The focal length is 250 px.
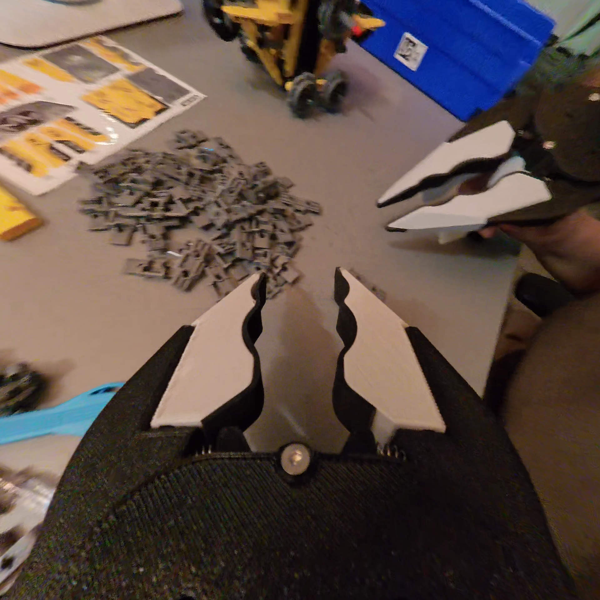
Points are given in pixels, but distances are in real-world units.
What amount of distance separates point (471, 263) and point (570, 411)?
14.7 cm

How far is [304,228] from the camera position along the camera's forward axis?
0.746 ft

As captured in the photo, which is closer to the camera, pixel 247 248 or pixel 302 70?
pixel 247 248

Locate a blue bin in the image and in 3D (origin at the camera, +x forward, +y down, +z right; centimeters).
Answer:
(454,48), at (35.3, -35.2, 21.7)

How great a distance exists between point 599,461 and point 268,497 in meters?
0.23

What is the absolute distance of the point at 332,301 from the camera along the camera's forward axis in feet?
0.67

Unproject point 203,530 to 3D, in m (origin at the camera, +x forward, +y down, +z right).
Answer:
(0.043, 0.039, -0.016)

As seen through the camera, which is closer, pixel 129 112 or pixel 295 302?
pixel 295 302

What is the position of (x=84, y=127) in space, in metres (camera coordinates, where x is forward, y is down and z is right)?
(0.212, -0.145, -0.181)

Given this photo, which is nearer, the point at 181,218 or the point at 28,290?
the point at 28,290

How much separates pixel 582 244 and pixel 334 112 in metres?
0.30

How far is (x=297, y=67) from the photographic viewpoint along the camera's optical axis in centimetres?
28.5

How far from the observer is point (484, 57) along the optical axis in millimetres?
340

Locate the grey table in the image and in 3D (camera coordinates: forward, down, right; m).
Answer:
(357,156), at (0.295, -0.168, 0.067)

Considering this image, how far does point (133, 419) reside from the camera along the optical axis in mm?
63

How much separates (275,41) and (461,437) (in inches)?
14.17

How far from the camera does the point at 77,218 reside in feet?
0.58

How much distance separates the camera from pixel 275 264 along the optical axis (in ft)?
0.65

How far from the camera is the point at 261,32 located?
0.27 meters
